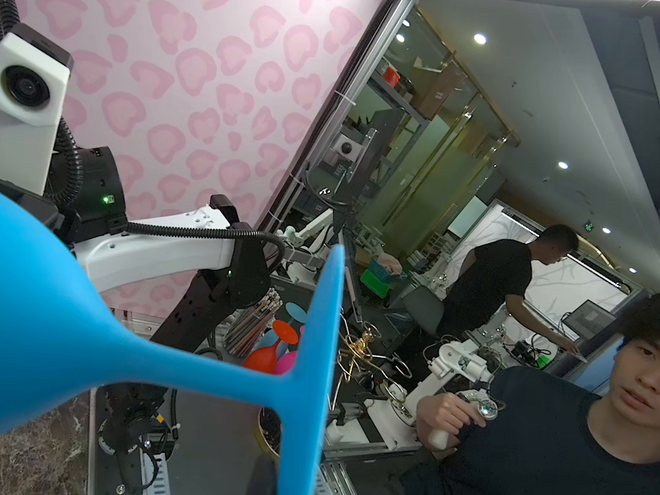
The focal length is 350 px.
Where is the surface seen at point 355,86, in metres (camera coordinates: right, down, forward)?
(0.045, -0.302, 0.747)

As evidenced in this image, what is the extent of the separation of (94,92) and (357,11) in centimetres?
49.7

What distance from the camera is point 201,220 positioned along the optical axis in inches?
14.74

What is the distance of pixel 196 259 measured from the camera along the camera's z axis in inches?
14.29

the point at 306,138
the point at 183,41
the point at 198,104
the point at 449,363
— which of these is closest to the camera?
the point at 183,41

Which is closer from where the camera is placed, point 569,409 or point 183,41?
point 183,41

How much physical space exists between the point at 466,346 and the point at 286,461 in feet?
3.546

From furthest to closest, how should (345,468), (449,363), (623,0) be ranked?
1. (449,363)
2. (345,468)
3. (623,0)

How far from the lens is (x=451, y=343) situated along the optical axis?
1049 millimetres

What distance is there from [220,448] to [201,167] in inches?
21.29

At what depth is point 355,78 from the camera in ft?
2.427

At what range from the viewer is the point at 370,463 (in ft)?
3.030

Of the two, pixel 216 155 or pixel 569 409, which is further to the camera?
pixel 569 409

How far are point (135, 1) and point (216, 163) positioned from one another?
27.9cm

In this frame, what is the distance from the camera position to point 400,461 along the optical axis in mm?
1013

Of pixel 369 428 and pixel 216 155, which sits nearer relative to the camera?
pixel 216 155

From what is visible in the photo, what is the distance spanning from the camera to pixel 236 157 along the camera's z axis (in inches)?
28.96

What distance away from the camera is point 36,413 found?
2.98 inches

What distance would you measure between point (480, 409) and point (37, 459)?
897 mm

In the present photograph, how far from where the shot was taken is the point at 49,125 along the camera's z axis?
7.19 inches

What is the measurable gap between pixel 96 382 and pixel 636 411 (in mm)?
910

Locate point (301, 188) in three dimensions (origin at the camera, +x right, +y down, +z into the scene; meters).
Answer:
(-0.071, -0.124, 0.809)

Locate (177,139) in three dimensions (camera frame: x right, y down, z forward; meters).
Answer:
(-0.300, -0.196, 0.662)
